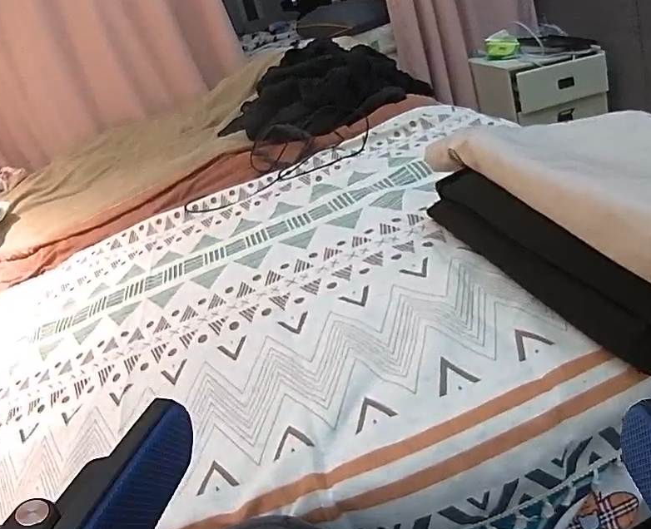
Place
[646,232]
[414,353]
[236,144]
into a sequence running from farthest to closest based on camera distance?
[236,144] > [414,353] > [646,232]

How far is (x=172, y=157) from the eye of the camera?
1764mm

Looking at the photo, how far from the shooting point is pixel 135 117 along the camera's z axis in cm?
197.9

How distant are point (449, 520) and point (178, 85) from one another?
6.253ft

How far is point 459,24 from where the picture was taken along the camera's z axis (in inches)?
82.98

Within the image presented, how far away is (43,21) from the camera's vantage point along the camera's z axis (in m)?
1.70

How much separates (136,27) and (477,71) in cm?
137.6

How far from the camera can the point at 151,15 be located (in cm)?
181.7

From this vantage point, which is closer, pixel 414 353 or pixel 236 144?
pixel 414 353

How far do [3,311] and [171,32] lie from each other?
1.22 m

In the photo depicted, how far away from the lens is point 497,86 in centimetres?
187.9

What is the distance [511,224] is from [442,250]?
0.544 ft

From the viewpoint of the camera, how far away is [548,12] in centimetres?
194.3

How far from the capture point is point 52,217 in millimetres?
1589

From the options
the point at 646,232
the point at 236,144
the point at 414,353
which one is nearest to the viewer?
the point at 646,232

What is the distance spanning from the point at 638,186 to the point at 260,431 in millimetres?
492

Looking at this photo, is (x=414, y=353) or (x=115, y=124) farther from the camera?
(x=115, y=124)

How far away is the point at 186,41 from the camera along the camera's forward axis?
1.92 meters

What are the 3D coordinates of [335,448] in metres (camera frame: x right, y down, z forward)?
(0.006, 0.186, 0.517)

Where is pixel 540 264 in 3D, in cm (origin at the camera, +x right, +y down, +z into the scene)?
(24.8, 0.0, 58.0)

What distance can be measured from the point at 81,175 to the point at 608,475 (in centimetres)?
185.1

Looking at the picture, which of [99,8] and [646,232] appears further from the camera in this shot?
[99,8]

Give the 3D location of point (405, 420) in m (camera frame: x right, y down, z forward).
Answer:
(0.078, 0.159, 0.519)
